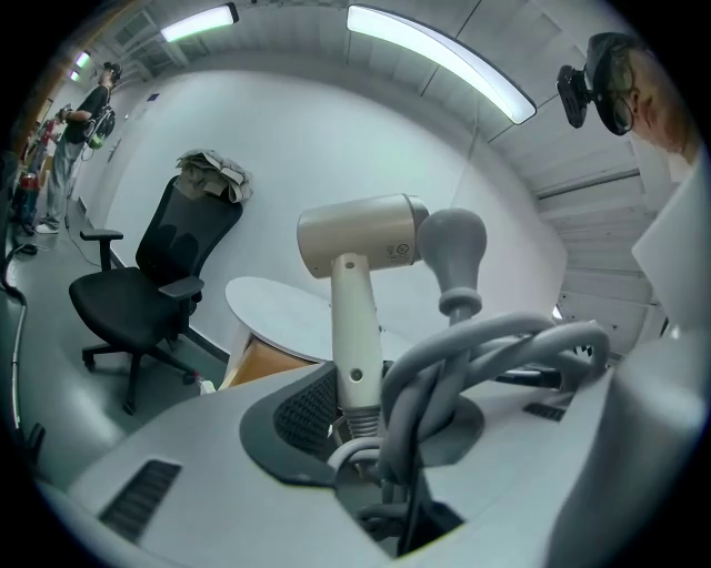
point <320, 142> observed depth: 85.2 cm
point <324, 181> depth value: 88.3 cm
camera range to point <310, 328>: 48.7 cm
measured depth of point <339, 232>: 12.1 cm
